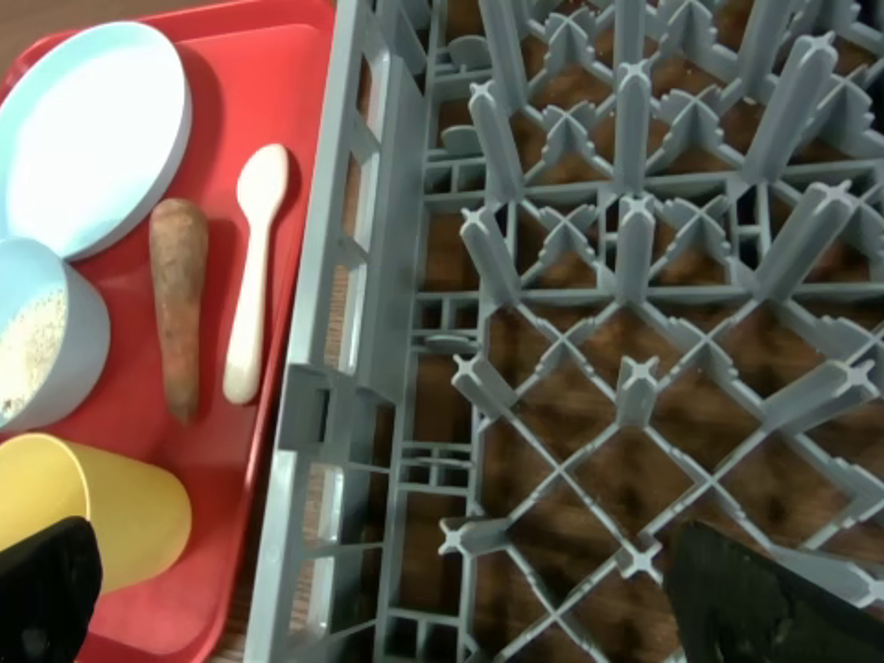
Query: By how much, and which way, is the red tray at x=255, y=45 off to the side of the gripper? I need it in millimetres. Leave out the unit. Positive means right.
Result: -88
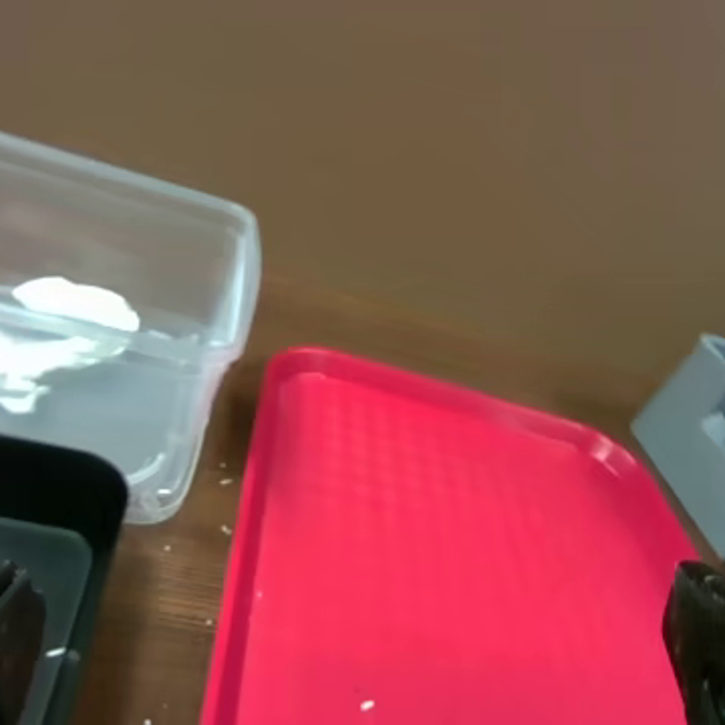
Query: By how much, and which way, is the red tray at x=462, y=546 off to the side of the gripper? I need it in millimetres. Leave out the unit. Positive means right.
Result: 63
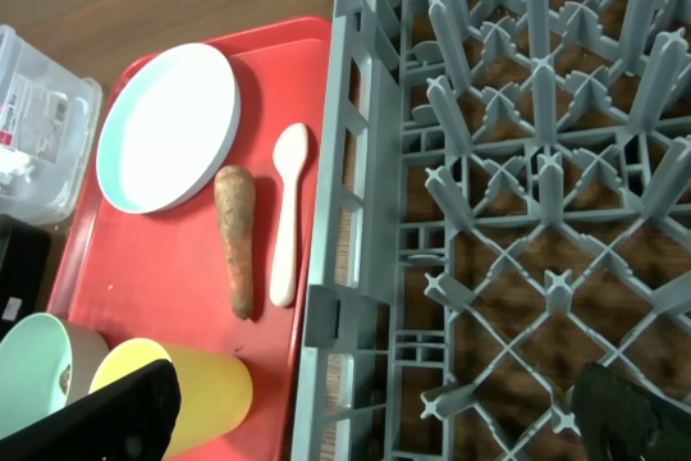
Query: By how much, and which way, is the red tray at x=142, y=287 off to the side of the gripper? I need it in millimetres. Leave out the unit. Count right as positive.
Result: -221
